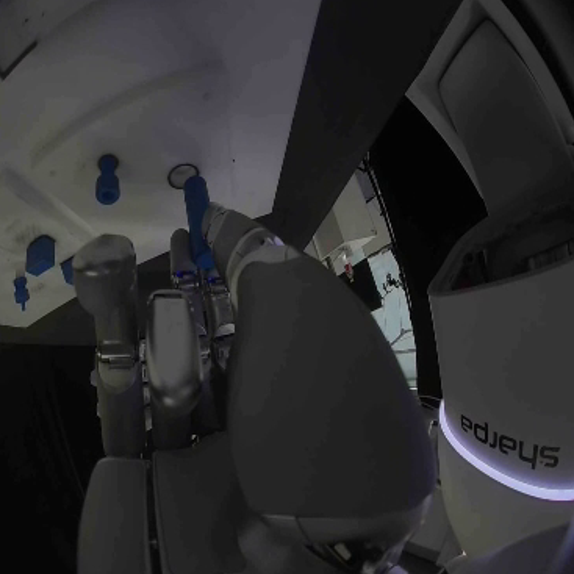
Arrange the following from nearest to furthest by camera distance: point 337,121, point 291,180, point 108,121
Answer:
point 108,121
point 337,121
point 291,180

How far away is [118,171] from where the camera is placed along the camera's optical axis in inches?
3.58

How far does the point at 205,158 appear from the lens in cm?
12.4

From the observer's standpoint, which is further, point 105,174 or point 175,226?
point 175,226

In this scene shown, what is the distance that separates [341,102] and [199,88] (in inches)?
4.28

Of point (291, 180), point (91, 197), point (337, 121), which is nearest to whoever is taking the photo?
point (91, 197)

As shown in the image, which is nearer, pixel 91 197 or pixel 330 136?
pixel 91 197

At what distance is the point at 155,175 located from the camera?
0.112 m

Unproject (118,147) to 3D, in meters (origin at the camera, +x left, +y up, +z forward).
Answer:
(0.088, 0.062, 0.080)

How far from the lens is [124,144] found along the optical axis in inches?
3.18

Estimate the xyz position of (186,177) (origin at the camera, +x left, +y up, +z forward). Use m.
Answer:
(0.068, 0.062, 0.128)

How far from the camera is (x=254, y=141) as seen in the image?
0.139 metres

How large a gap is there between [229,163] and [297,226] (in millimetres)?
198

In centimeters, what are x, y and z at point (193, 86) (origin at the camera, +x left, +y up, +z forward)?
(4.3, 8.1, 7.9)

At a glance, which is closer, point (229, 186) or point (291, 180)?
point (229, 186)

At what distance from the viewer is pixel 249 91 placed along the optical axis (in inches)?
4.01

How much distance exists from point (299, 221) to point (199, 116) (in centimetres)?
23.3

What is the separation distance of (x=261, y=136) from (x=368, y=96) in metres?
0.093

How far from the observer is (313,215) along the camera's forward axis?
32.0 centimetres

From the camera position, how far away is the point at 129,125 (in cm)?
7.4

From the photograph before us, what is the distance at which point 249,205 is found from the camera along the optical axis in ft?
0.704

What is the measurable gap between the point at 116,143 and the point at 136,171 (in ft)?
0.078

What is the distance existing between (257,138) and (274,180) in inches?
2.31
